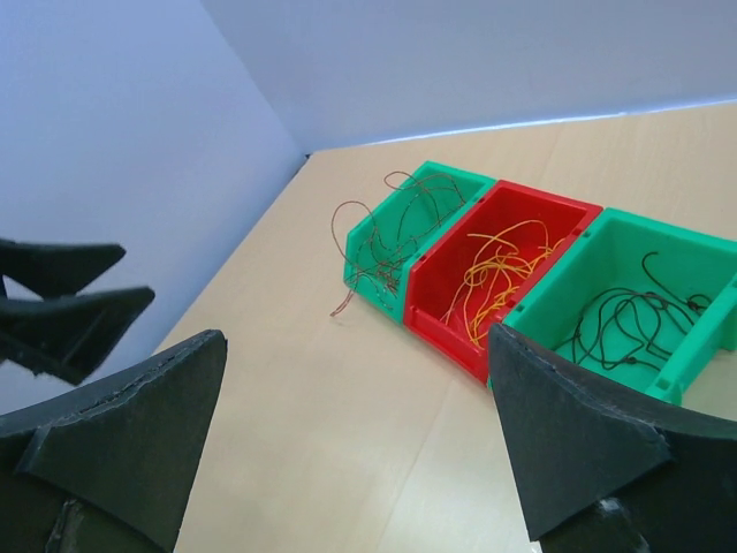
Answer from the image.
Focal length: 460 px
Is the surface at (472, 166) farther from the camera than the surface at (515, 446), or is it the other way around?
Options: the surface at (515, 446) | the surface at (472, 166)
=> the surface at (472, 166)
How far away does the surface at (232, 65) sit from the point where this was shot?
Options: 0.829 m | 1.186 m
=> 0.829 m
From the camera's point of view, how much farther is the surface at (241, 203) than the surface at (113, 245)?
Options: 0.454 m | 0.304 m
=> 0.454 m
